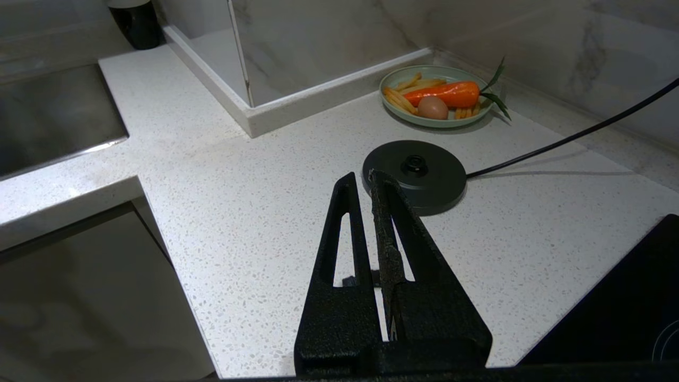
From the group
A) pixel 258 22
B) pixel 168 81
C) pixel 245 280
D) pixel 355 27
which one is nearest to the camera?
pixel 245 280

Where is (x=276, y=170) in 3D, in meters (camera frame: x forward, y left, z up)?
(0.496, 0.093, 0.033)

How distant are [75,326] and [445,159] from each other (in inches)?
27.52

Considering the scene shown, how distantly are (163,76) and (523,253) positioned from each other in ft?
2.424

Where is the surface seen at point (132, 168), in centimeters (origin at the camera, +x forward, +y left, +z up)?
(50.5, 30.8, 3.7)

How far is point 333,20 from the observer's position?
0.533 meters

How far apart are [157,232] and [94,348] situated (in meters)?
0.300

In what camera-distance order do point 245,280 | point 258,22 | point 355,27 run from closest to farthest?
1. point 245,280
2. point 258,22
3. point 355,27

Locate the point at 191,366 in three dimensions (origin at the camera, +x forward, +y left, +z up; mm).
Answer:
(910, 396, -463)

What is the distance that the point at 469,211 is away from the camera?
0.435 m

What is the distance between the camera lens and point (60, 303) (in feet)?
1.849

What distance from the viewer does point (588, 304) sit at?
1.120ft

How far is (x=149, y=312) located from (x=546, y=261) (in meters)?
0.719

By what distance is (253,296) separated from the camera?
357mm

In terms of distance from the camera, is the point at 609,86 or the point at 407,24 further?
the point at 407,24

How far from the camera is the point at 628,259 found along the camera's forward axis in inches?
14.86

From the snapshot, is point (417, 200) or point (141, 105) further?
point (141, 105)

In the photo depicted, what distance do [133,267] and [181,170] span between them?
0.785ft

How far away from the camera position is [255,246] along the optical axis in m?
0.402

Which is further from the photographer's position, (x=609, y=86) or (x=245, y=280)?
(x=609, y=86)

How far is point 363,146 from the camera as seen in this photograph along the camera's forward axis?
1.742 feet

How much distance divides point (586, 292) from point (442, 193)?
0.184 metres

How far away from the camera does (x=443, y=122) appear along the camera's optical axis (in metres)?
0.533
